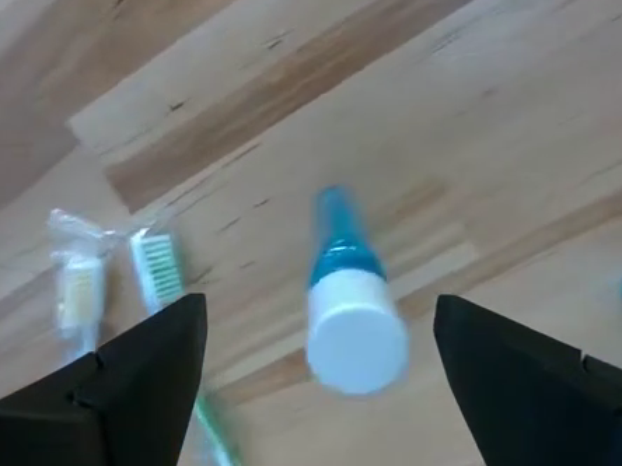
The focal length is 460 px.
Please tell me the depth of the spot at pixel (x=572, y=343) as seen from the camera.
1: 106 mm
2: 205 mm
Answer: 2
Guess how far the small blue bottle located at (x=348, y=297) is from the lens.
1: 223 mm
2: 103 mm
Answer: 2
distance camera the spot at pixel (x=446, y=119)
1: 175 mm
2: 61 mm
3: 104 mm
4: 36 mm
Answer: 1
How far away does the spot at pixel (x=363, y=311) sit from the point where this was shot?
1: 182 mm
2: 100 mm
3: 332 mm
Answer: 2
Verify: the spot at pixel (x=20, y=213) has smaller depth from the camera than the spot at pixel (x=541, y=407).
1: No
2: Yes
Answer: 1
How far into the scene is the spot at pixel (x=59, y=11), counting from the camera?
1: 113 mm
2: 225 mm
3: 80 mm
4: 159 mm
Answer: 4
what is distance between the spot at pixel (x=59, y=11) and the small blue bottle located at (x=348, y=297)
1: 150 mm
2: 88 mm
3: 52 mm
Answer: 1
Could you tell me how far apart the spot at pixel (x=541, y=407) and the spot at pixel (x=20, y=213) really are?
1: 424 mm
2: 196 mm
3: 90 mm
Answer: 2
